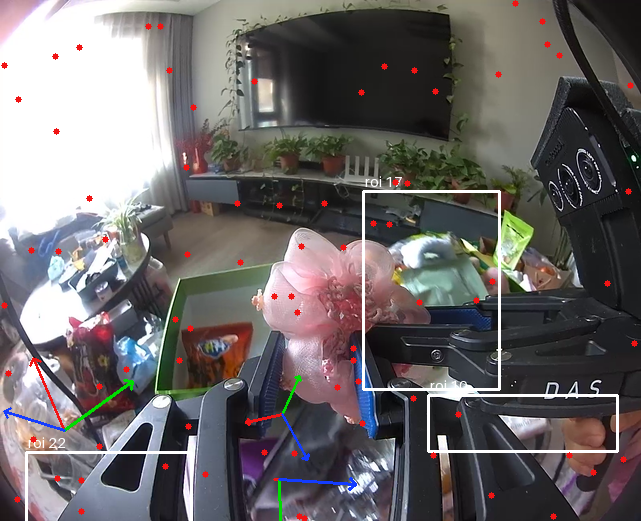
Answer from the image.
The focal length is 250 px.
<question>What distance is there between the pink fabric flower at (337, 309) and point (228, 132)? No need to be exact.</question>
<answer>2263 millimetres</answer>
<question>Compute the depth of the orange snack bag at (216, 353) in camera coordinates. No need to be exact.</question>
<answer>274 millimetres</answer>
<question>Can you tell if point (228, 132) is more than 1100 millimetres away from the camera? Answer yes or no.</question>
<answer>Yes</answer>
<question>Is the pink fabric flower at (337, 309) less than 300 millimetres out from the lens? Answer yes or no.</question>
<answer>Yes</answer>
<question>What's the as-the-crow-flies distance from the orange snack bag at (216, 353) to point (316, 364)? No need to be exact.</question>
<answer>222 millimetres</answer>
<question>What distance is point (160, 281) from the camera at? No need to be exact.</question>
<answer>916 millimetres</answer>
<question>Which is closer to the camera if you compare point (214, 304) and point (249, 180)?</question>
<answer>Point (214, 304)</answer>
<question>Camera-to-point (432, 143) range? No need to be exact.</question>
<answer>1286 millimetres</answer>
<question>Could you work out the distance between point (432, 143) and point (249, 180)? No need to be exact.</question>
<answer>1354 millimetres</answer>
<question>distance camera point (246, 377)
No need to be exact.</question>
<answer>86 millimetres</answer>
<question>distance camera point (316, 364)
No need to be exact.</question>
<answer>99 millimetres</answer>
